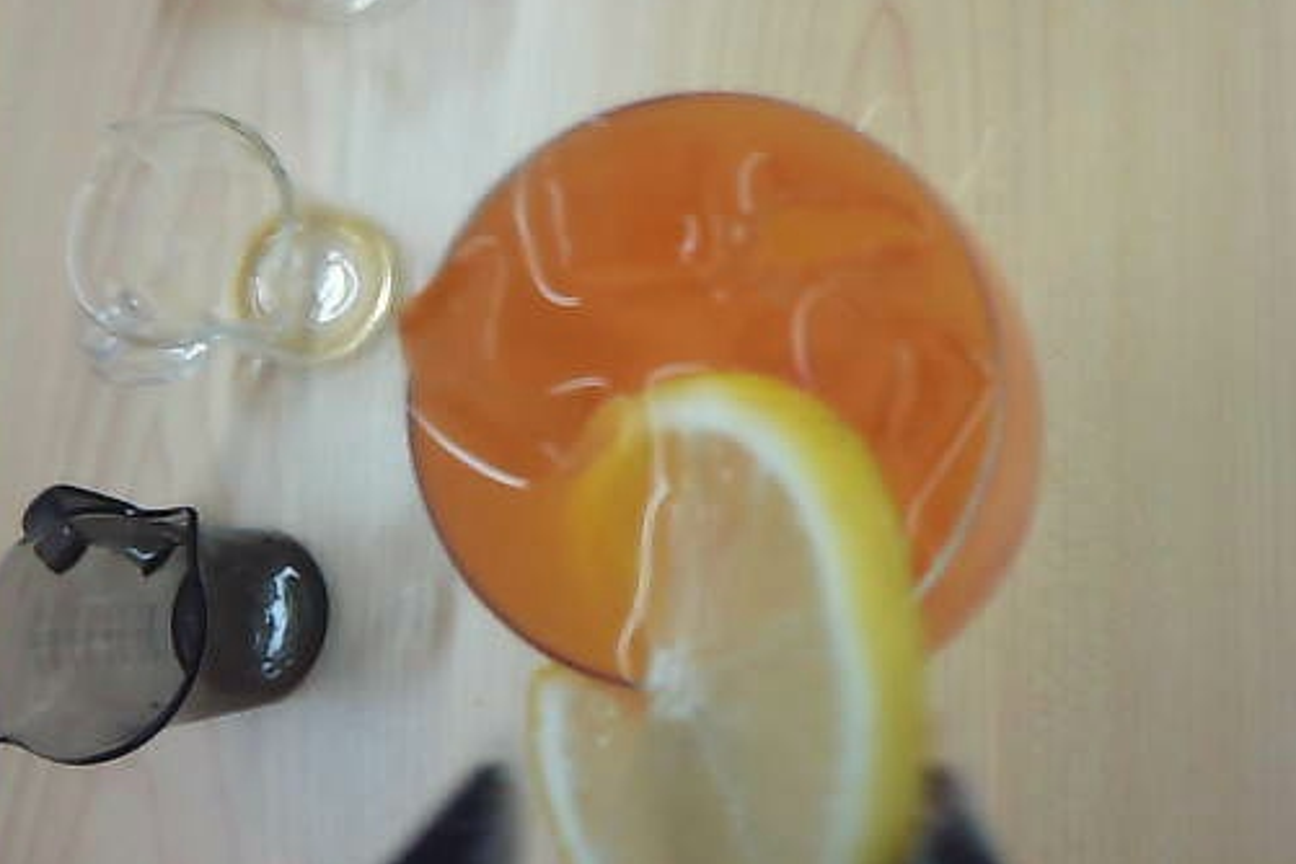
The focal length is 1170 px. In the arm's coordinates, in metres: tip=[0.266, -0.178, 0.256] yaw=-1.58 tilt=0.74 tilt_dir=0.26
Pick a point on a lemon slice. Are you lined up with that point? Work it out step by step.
Lemon slice: at (733, 704)
Where the gripper would land, going straight down: (771, 776)
Error right in the picture ~ -0.004 m
Error up in the picture ~ 0.006 m
Picture right, in the arm's axes = (cos(yaw), sin(yaw)) = (cos(-1.58), sin(-1.58)) = (-0.009, -1.000)
Picture up, in the arm's axes = (-sin(yaw), cos(yaw)) = (1.000, -0.009)
Move = error right * picture right + error up * picture up = -0.004 * (-0.009, -1.000) + 0.006 * (1.000, -0.009) = (0.006, 0.004) m
Goal = tip + move = (0.266, -0.178) + (0.006, 0.004) = (0.272, -0.174) m
Length of the move = sqrt(0.006**2 + 0.004**2) = 0.007 m
Lined up (within 0.02 m)? 0.007 < 0.02, so yes
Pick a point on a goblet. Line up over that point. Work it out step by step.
Goblet: at (723, 314)
Where the gripper would land, going straight down: (771, 776)
Error right in the picture ~ -0.005 m
Error up in the picture ~ 0.044 m
Picture right, in the arm's axes = (cos(yaw), sin(yaw)) = (cos(-1.58), sin(-1.58)) = (-0.009, -1.000)
Picture up, in the arm's axes = (-sin(yaw), cos(yaw)) = (1.000, -0.009)
Move = error right * picture right + error up * picture up = -0.005 * (-0.009, -1.000) + 0.044 * (1.000, -0.009) = (0.044, 0.005) m
Goal = tip + move = (0.266, -0.178) + (0.044, 0.005) = (0.310, -0.173) m
Length of the move = sqrt(0.044**2 + 0.005**2) = 0.044 m
Already lined up (within 0.02 m)? 0.044 >= 0.02, so no
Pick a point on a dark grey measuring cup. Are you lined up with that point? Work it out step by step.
Dark grey measuring cup: at (128, 622)
Where the gripper would land, going straight down: (771, 776)
Error right in the picture ~ -0.214 m
Error up in the picture ~ 0.004 m
Picture right, in the arm's axes = (cos(yaw), sin(yaw)) = (cos(-1.58), sin(-1.58)) = (-0.009, -1.000)
Picture up, in the arm's axes = (-sin(yaw), cos(yaw)) = (1.000, -0.009)
Move = error right * picture right + error up * picture up = -0.214 * (-0.009, -1.000) + 0.004 * (1.000, -0.009) = (0.006, 0.214) m
Goal = tip + move = (0.266, -0.178) + (0.006, 0.214) = (0.272, 0.036) m
Length of the move = sqrt(0.006**2 + 0.214**2) = 0.214 m
Lined up (within 0.02 m)? 0.214 >= 0.02, so no
